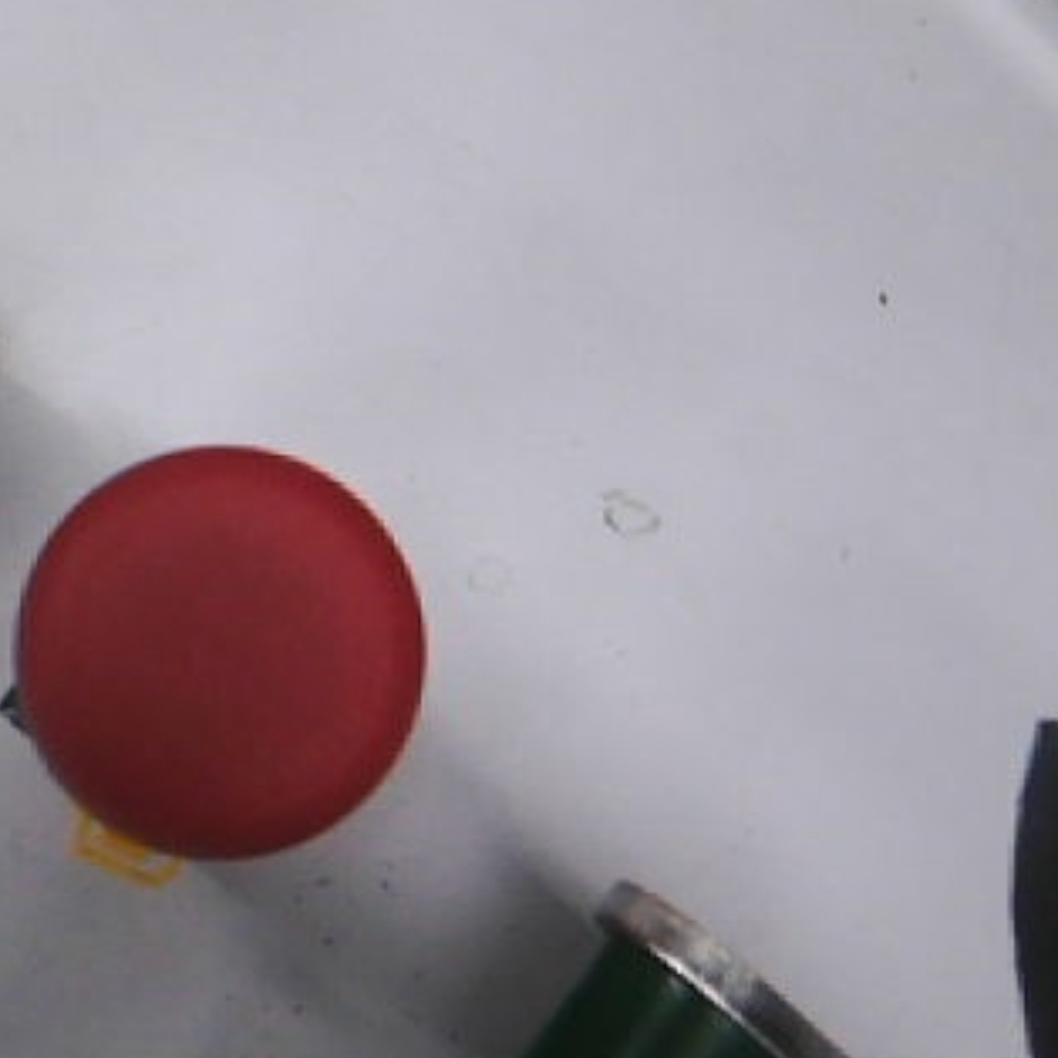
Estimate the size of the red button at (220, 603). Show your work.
Physical size ≈ 3.8 cm
Opposite edges: (220, 449), (220, 857)
Size in the image = 857 − 449 = 408 px
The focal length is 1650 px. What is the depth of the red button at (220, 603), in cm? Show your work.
Distance from the camera = focal length × physical size ÷ size in the image = 1650 × 3.8 ÷ 408 = 15.4 cm
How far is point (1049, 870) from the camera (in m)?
0.10
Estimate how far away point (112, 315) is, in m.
0.23
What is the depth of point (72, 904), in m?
0.22
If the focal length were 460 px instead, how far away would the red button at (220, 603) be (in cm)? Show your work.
Distance from the camera = focal length × physical size ÷ size in the image = 460 × 3.8 ÷ 408 = 4.3 cm
